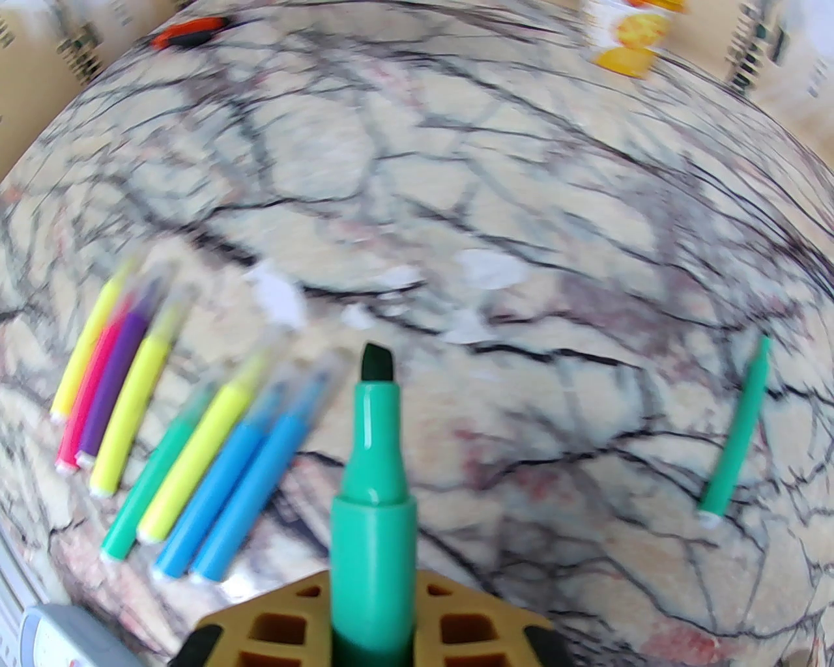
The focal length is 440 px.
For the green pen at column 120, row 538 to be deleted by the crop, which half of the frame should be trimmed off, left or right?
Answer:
Left.
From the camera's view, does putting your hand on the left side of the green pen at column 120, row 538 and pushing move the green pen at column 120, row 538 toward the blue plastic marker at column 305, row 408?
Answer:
Yes.
